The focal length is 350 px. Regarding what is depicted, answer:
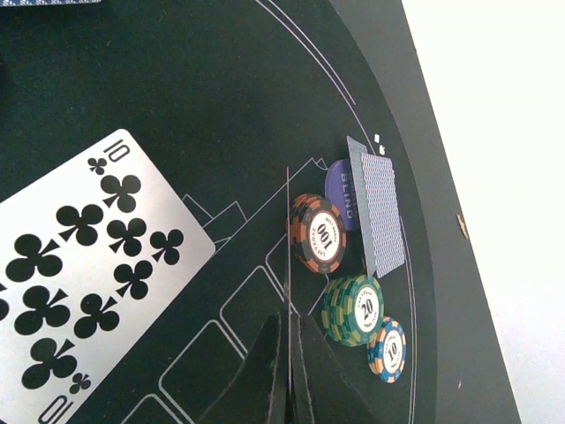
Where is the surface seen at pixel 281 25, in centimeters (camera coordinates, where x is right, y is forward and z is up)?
(0.1, 19.9, 10.9)

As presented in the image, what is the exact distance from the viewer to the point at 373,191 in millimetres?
240

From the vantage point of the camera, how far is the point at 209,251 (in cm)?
14.9

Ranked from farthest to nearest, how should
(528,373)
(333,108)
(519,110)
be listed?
1. (528,373)
2. (519,110)
3. (333,108)

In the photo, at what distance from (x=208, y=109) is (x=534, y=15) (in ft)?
1.015

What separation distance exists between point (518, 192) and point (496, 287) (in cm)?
13.4

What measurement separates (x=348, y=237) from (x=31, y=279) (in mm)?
171

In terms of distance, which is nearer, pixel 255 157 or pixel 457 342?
pixel 255 157

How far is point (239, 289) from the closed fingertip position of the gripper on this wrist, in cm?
6.7

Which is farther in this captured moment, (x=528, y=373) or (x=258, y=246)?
(x=528, y=373)

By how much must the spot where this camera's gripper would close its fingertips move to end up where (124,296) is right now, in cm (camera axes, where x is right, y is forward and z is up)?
(-5.7, 2.6, 0.4)

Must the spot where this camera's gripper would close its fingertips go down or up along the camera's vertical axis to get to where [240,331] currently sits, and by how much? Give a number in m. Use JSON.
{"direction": "down", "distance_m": 0.020}

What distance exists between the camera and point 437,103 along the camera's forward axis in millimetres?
367

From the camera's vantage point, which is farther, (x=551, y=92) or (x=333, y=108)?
(x=551, y=92)

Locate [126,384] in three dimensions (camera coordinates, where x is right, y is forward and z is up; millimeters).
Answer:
(-53, 119, -60)

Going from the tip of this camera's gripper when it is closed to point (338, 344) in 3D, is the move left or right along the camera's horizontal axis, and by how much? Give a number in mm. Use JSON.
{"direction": "right", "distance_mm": 33}

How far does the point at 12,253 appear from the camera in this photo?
0.329 feet

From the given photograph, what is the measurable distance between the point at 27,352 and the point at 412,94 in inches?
13.48

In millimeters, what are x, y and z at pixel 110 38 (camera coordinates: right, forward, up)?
(-63, 127, 65)

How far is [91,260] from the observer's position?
11.5 cm

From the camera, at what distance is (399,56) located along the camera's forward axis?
1.037ft

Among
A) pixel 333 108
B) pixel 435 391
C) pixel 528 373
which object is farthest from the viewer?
pixel 528 373

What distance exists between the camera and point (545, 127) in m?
0.325

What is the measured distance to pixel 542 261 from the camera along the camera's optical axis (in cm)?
38.4

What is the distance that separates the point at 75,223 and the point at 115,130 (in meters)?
0.037

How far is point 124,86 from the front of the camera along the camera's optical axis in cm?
12.9
